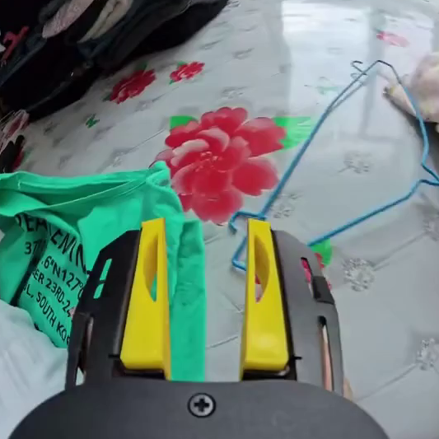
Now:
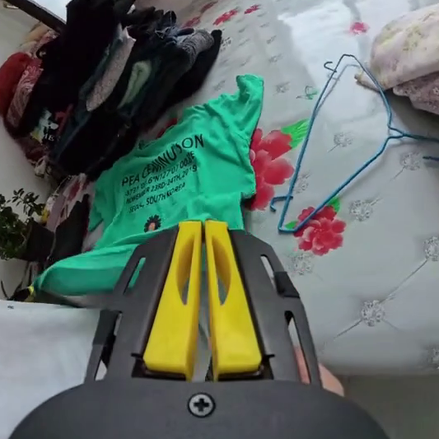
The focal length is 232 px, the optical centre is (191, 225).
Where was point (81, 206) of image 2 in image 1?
[13, 148]
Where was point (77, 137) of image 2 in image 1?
[24, 67]
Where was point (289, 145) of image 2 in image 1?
[280, 143]
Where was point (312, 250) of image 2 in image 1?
hidden
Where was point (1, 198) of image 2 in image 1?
out of view
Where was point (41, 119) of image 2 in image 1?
out of view
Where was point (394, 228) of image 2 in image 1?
[393, 313]
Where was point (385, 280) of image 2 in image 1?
[359, 379]
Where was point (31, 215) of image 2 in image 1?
out of view
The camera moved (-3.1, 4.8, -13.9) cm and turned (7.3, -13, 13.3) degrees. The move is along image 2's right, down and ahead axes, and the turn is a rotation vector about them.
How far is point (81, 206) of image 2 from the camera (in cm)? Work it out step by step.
In image 1: (13, 148)
Lens distortion: too large to triangulate
Depth: about 96.9 cm
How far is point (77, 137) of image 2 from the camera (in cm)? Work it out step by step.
In image 1: (24, 67)
Lens distortion: too large to triangulate
Depth: about 83.4 cm
